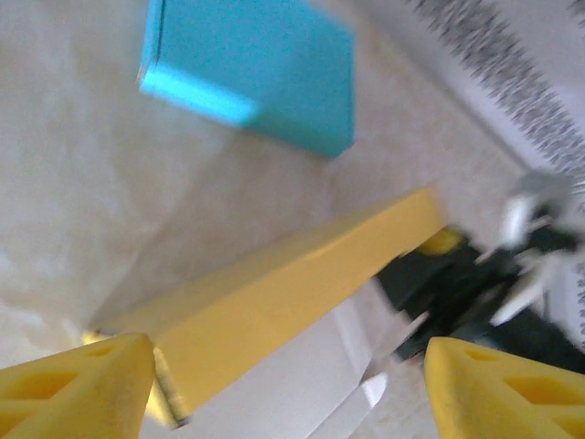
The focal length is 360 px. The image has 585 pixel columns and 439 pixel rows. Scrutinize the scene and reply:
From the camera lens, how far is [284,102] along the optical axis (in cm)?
30.6

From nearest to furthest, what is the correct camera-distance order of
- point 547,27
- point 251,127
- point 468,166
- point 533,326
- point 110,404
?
point 110,404, point 533,326, point 251,127, point 547,27, point 468,166

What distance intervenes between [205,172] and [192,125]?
38mm

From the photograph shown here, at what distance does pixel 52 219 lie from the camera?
0.707 ft

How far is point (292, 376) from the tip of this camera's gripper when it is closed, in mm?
234

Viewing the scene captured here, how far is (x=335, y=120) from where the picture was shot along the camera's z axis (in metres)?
0.342

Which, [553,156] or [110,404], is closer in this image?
[110,404]

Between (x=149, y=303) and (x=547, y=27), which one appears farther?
(x=547, y=27)

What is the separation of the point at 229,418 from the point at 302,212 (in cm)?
18.1

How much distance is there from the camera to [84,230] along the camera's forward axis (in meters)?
0.226

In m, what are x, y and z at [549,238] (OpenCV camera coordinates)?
(0.133, 0.008, 0.180)

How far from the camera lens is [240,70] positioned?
11.10 inches

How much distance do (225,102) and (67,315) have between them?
0.598 feet

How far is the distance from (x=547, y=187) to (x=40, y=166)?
0.285m

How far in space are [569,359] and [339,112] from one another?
0.260 metres

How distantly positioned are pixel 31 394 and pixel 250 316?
0.080 meters

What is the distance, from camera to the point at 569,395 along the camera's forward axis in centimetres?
6.6

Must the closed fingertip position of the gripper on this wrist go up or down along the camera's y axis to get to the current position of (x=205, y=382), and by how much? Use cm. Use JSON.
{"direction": "down", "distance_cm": 2.2}

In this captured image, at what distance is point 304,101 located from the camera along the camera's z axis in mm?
321

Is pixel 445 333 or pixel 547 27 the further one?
pixel 547 27

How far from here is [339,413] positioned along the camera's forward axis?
1.090 feet

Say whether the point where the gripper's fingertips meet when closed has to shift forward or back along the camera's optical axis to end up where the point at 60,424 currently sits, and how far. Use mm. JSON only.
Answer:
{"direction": "back", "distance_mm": 35}

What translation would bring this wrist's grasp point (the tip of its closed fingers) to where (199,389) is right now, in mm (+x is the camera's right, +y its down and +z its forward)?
(-31, 24, 30)

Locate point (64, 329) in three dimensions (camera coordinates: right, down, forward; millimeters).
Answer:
(-132, 64, 211)

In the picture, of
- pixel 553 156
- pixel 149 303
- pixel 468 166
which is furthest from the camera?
pixel 553 156

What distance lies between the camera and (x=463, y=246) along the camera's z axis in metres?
0.240

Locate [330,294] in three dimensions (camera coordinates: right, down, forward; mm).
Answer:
(20, 33, 167)
